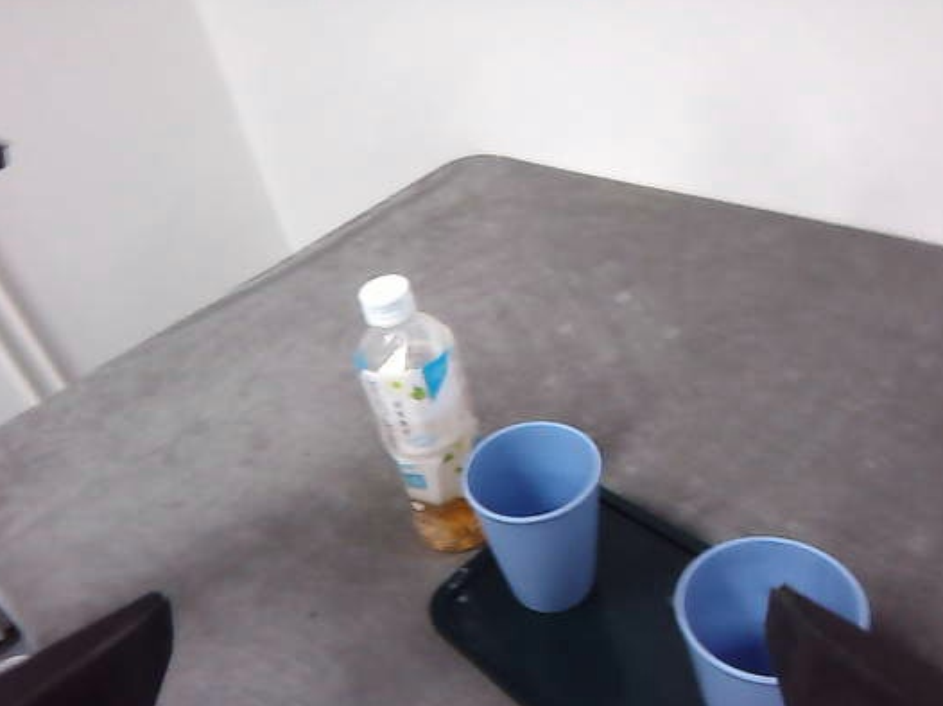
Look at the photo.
In its own frame, the gripper should go toward the tray @ 599,671 by 3 in right and 10 in down.
The straight-line distance between the gripper tips and the bottle @ 407,362 is 14 in.
The side-to-side move that centers the gripper on the white cap @ 384,298 is 2 in left.
Along the gripper's pointing direction, the white cap @ 384,298 lies ahead of the fingertips by 14 in.
